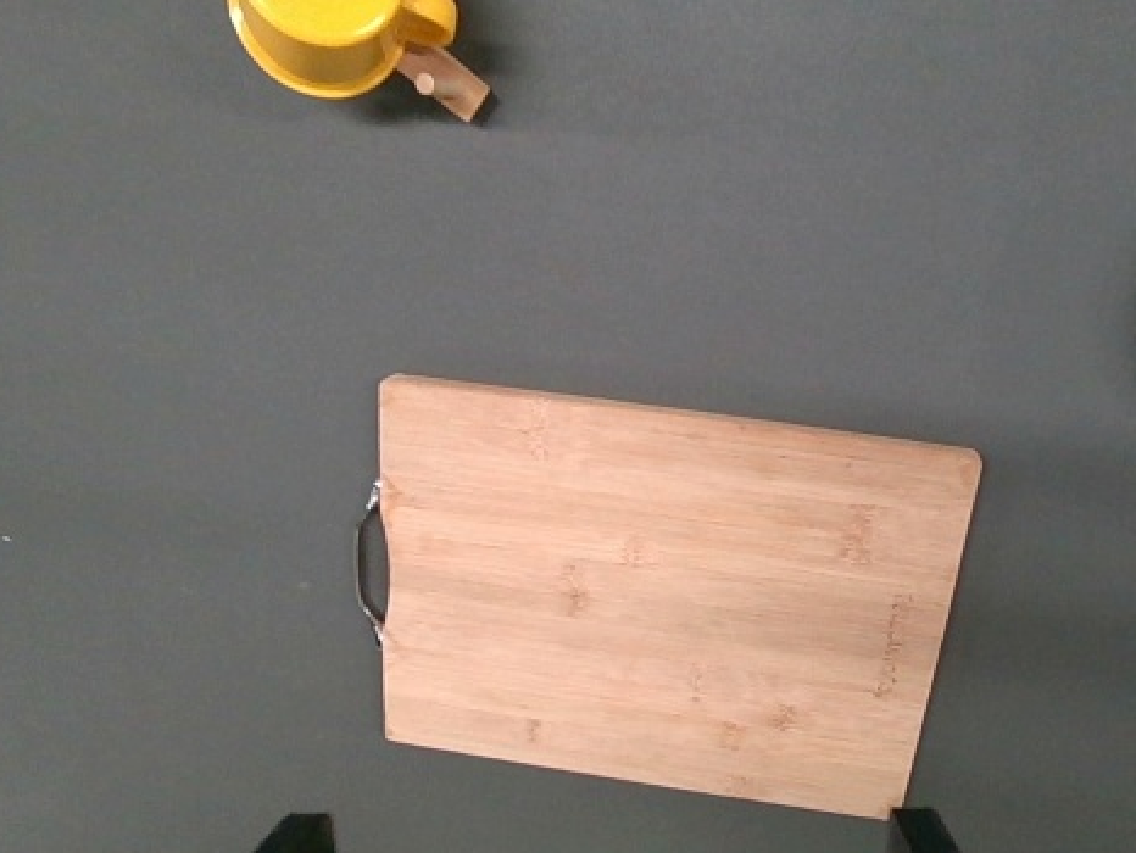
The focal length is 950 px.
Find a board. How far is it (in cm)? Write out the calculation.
Location: (654, 595)
Edges: (389, 560), (942, 636)
Size in pixels = √((942 − 389)² + (636 − 560)²) = 558 px
Real size ≈ 32.6 cm
Distance = focal length × real size ÷ size in pixels = 950 × 32.6 ÷ 558 = 55.5 cm
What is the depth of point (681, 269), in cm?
49.7
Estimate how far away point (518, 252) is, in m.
0.503
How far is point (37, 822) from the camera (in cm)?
68.1
